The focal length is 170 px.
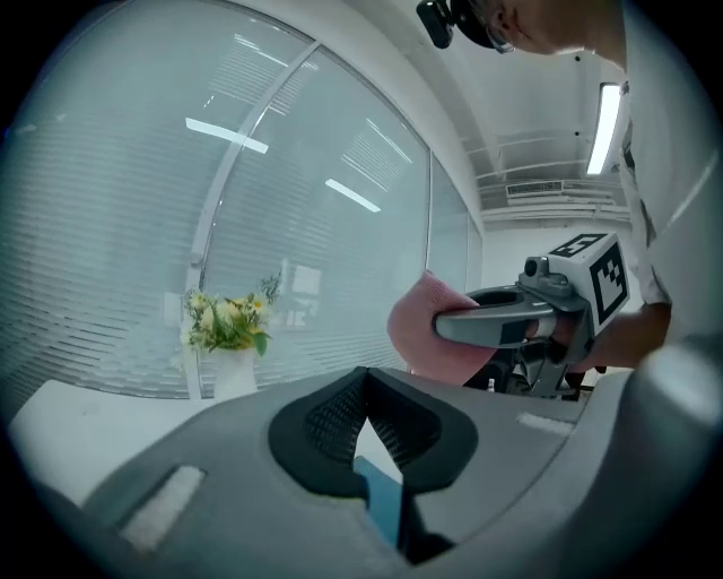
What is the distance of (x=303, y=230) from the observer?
1.736 feet

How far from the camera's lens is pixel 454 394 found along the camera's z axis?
66 mm

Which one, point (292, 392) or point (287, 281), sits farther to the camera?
point (287, 281)

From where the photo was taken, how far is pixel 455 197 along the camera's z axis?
1599 millimetres

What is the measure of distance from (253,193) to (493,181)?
3.739 m

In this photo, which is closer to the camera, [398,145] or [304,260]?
[304,260]

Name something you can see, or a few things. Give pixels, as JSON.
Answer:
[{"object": "cloth", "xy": [420, 331]}]

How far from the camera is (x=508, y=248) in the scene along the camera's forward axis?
8.284ft

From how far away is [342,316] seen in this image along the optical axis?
25.88 inches

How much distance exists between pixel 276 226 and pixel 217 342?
37.2 cm

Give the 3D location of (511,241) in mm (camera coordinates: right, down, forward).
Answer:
(2834, -865, 2512)

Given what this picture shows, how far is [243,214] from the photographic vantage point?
1.308 feet

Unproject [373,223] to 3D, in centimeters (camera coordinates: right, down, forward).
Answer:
(6.3, -29.5, 75.0)

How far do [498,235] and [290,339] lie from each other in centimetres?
380.9

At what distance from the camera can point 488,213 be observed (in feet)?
8.409

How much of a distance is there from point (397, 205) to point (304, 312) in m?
0.739

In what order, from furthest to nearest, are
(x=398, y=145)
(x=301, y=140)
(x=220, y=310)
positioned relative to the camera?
1. (x=398, y=145)
2. (x=301, y=140)
3. (x=220, y=310)

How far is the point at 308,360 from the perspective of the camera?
562 mm
